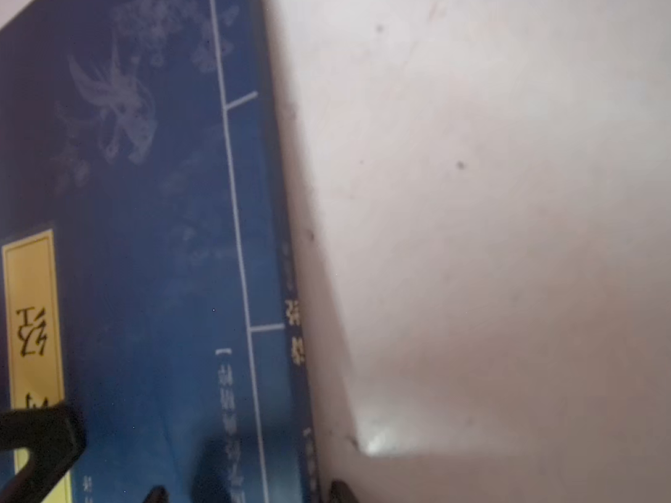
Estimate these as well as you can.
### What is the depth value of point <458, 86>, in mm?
89

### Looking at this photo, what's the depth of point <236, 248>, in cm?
10.1

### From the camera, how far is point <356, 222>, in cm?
9.7

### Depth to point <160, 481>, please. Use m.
0.109

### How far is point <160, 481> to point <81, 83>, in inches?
4.8

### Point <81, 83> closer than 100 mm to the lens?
no

